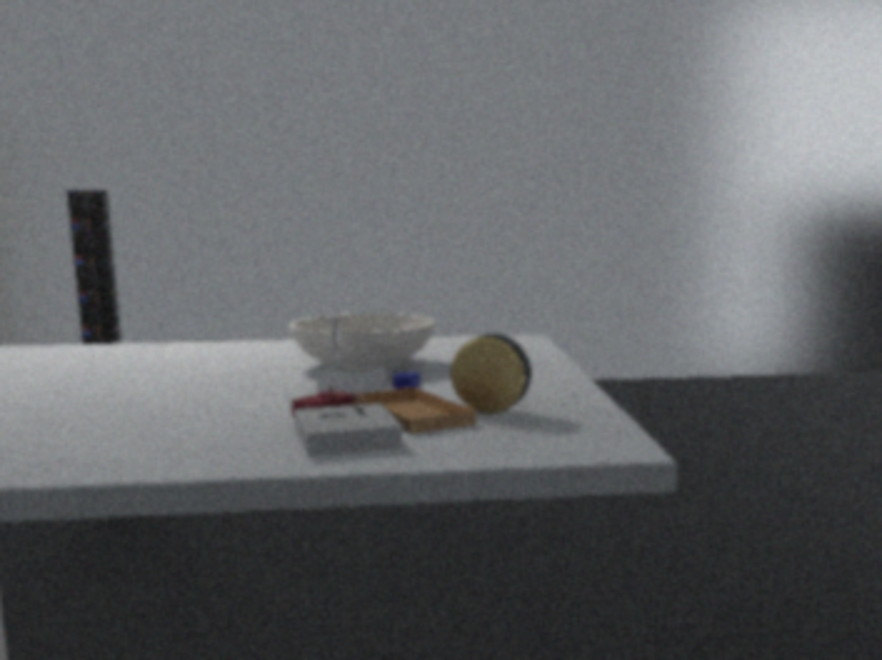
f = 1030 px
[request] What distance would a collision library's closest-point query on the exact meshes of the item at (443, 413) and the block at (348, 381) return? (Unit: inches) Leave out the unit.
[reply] 1.4
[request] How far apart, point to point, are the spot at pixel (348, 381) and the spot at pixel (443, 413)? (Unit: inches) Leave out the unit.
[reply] 5.9
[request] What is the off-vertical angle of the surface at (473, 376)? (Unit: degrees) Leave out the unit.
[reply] 0
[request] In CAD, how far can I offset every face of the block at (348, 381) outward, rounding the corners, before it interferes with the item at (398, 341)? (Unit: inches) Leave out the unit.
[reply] 2.0
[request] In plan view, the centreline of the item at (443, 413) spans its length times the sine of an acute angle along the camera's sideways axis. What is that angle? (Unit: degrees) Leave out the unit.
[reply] 26
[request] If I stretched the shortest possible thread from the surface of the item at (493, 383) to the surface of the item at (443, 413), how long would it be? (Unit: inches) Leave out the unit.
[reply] 0.4
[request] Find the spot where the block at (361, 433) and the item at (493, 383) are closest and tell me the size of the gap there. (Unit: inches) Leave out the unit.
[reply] 3.5
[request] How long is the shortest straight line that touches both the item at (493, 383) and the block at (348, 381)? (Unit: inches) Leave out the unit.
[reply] 4.7
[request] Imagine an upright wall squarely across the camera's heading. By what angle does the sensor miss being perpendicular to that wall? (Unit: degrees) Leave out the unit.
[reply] 82
